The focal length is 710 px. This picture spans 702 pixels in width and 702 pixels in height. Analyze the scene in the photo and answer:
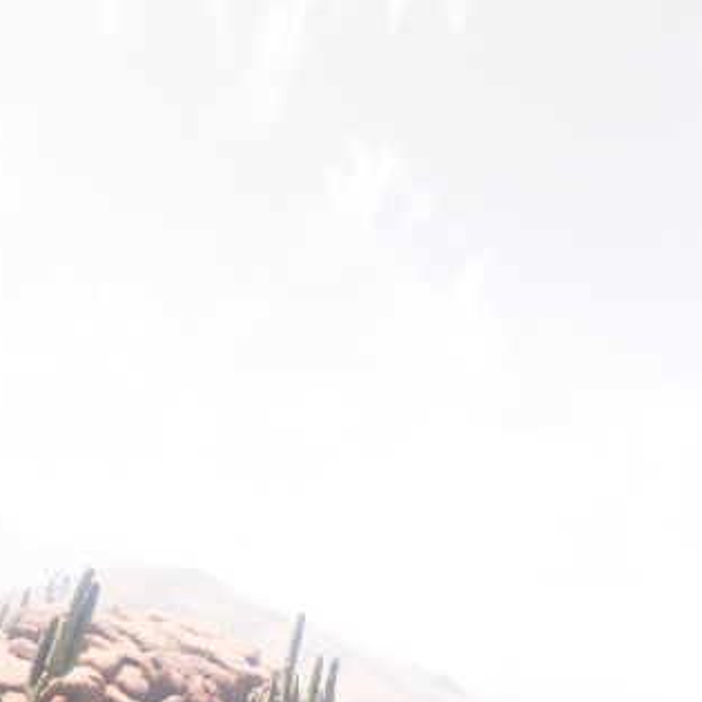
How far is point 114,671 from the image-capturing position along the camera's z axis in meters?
24.5

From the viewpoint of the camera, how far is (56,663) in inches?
544

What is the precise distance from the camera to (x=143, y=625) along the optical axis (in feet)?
95.6

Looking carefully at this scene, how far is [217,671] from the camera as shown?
25859mm

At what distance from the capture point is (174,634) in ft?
92.0

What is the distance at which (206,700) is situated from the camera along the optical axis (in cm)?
2437

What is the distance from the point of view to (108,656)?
81.7 feet
